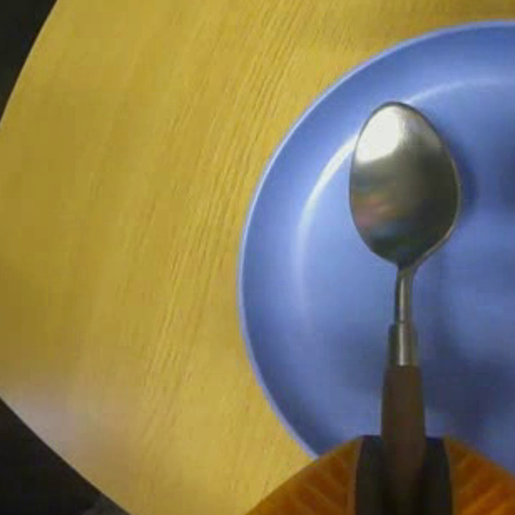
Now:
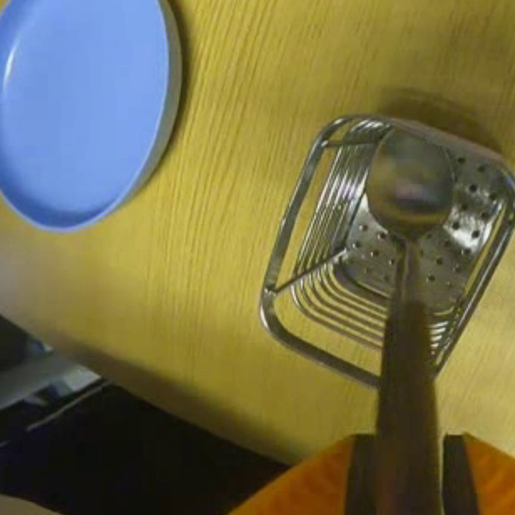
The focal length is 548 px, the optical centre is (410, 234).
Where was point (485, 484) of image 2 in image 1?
on the gripper
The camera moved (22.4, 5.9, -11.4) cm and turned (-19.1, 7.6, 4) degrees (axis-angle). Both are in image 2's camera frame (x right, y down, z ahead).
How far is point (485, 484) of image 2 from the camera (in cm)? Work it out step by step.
Match in image 1: it moves with the camera, so can't triangulate
Depth by eye ≈ 10.8 cm
